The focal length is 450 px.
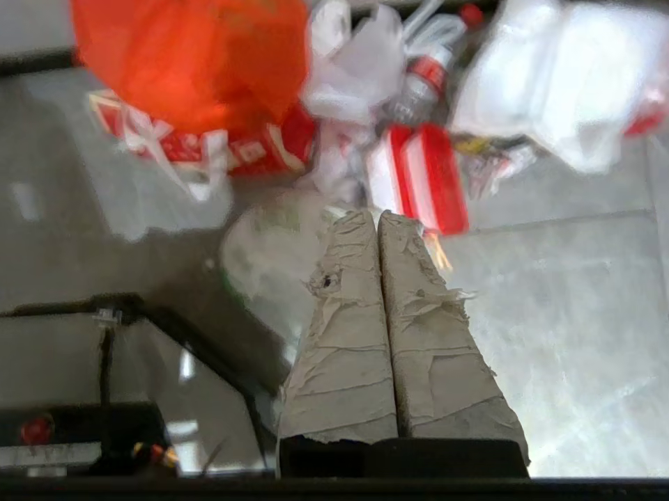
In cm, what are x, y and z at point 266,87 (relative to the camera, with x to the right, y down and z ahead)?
(-7.3, -17.5, 48.4)

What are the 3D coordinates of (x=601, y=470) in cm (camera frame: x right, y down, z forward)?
(43.9, 36.2, 73.1)

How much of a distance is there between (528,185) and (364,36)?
358 millimetres

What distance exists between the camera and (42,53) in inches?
28.19

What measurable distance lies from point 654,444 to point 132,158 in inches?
38.55

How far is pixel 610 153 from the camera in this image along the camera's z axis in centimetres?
60.3

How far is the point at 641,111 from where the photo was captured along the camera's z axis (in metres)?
0.656

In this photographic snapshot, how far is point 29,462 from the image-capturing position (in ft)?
1.601

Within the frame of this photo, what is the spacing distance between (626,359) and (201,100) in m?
0.751

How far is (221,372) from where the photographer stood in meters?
0.503

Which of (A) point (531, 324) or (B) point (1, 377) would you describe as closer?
(B) point (1, 377)

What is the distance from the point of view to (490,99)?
62.3 centimetres

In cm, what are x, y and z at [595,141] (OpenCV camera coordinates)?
(35.3, -14.7, 60.6)

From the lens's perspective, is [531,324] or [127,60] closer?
[127,60]

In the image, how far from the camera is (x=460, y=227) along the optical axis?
69.6cm

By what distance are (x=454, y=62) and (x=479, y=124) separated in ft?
0.444

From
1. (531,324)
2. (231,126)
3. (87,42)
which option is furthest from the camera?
(531,324)

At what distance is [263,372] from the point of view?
0.734 m

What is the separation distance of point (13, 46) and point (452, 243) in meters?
0.749

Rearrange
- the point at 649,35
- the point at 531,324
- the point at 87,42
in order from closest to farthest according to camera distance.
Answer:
the point at 87,42, the point at 649,35, the point at 531,324

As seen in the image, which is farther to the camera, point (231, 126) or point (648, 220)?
point (648, 220)

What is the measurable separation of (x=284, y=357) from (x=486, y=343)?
332 millimetres

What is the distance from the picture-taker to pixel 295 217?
0.589 meters
